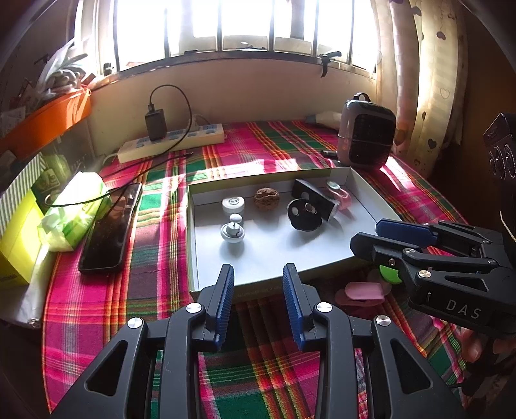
Question: Which is nearer in depth, the white power strip or the walnut? Tell me briefly.
Answer: That's the walnut.

Question: Can you estimate how wide the walnut actually is? Report lengths in meters. Tell me briefly.
Answer: 0.032 meters or so.

Question: Tell me the distance between the camera and the black disc. Report lengths in meters. Tell me briefly.
Answer: Roughly 0.226 meters.

